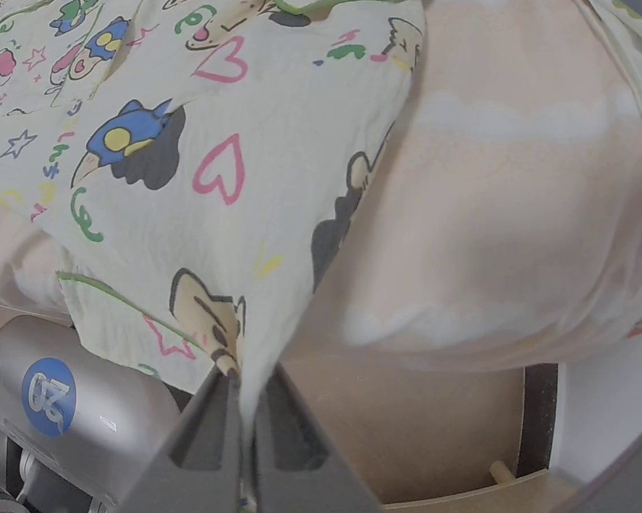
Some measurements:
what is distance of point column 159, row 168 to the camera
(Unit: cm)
9cm.
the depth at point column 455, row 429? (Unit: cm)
49cm.
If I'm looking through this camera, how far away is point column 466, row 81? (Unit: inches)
4in.
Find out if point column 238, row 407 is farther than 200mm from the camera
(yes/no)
No.
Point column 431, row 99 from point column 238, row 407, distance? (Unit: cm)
12cm.
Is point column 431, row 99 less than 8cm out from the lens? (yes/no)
No.
